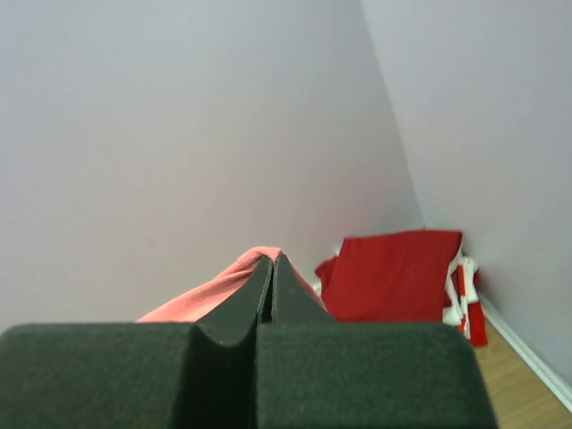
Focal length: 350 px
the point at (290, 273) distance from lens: 12 cm
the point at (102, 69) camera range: 50 cm
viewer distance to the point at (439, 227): 77 cm
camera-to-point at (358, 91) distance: 63 cm
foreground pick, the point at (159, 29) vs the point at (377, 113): the point at (159, 29)
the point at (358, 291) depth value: 68 cm
